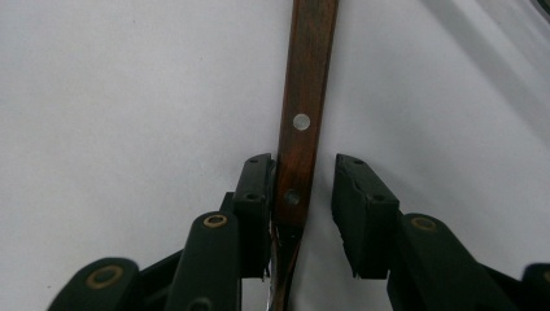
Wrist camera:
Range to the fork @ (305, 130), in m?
0.087
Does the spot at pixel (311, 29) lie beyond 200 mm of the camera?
no
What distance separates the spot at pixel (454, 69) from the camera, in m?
0.107
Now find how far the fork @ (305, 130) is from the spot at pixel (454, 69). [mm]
67
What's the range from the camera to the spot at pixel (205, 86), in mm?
107
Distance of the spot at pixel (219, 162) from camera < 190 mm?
yes
